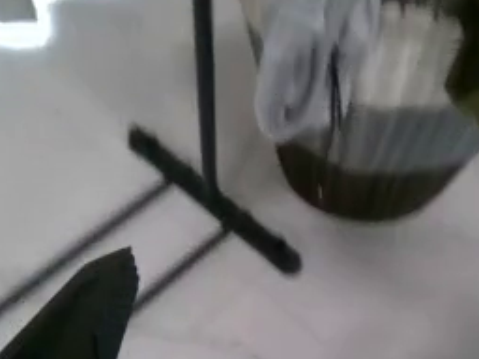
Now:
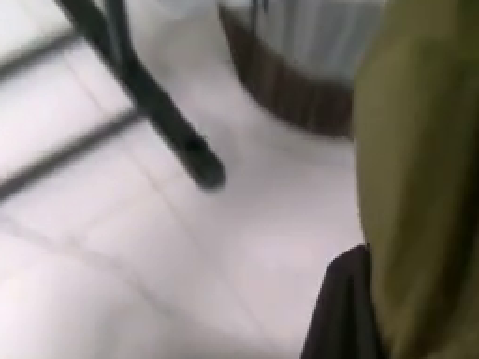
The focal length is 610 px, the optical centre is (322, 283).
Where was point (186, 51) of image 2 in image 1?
[251, 180]
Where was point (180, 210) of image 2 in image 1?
[273, 295]
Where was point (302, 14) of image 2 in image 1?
[355, 131]
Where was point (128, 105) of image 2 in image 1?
[216, 227]
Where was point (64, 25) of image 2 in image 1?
[157, 179]
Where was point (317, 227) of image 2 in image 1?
[379, 290]
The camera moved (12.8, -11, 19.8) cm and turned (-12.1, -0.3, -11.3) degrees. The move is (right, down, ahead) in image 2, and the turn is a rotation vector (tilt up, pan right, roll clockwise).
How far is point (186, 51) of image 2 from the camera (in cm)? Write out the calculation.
In image 1: (251, 180)
Lens distortion: small
Without the rotation = (251, 180) rotated by (12.1, 0.3, 11.3) degrees = (286, 29)
Parallax in x = 286 − 186 = 100 px
Pixels from centre = 286 − 322 = -36 px
Depth = (focal length × move right − pixels from centre × move ahead) / parallax = (610 × 12.8 − (-36) × 19.8) / 100 = (7808 − (-712.8)) / 100 = 8520.8 / 100 = 85.2 cm
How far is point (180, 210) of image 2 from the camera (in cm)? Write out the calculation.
In image 1: (273, 295)
Lens distortion: small
Without the rotation = (273, 295) rotated by (12.1, 0.3, 11.3) degrees = (287, 156)
Parallax in x = 287 − 180 = 107 px
Pixels from centre = 287 − 322 = -35 px
Depth = (focal length × move right − pixels from centre × move ahead) / parallax = (610 × 12.8 − (-35) × 19.8) / 107 = (7808 − (-693)) / 107 = 8501 / 107 = 79.4 cm
